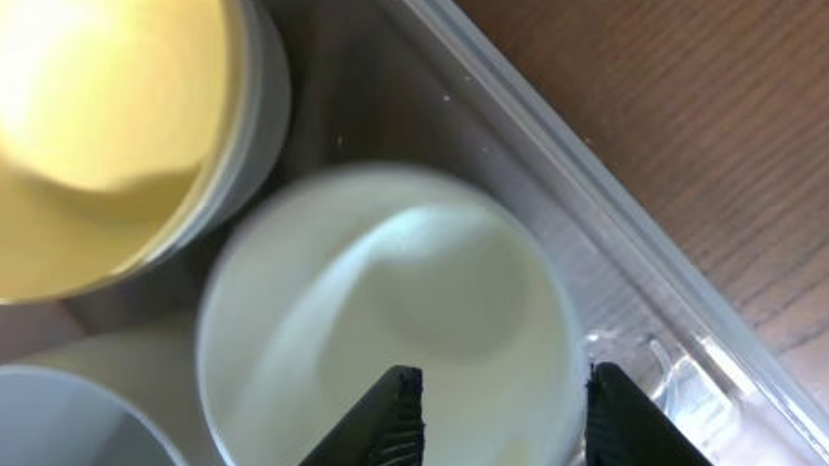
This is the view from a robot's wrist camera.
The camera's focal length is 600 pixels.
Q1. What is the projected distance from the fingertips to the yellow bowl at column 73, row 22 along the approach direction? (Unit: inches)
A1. 4.9 inches from the fingertips.

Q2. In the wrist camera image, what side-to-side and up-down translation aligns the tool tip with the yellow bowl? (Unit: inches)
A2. You'd go 5.3 inches left and 1.4 inches up.

